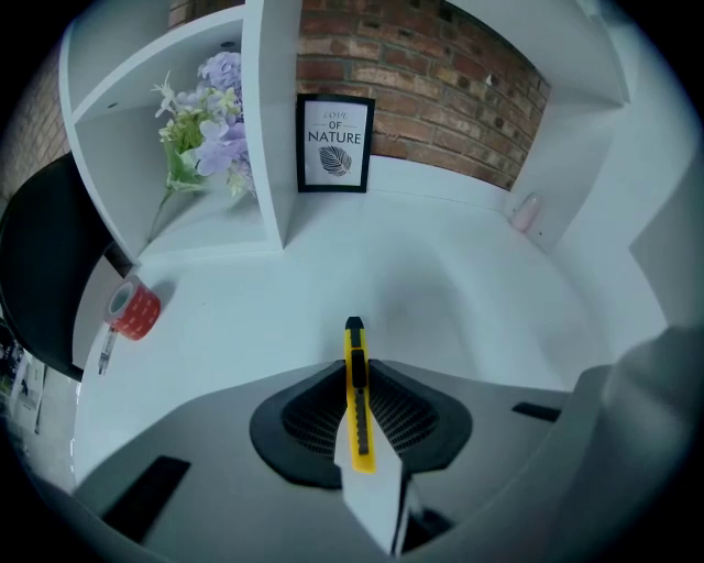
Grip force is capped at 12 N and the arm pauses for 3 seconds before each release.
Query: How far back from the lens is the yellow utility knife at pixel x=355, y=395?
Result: 9.9 centimeters.
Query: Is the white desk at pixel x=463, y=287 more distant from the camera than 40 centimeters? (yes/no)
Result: No.
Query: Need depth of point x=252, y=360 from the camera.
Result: 12.3 centimeters.
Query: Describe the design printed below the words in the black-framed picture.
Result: It is a dark leaf with many narrow segments.
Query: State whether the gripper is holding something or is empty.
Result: The gripper is holding something between its jaws.
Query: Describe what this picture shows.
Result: A gripper holds a yellow and black utility knife over a white desk, with a framed print, purple flowers in a shelf cubby, a roll of red tape and a brick wall beyond.
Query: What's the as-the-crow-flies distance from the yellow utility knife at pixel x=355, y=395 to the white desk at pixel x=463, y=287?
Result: 19.0 centimeters.
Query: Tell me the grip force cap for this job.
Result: The grip force is capped at 12 N.
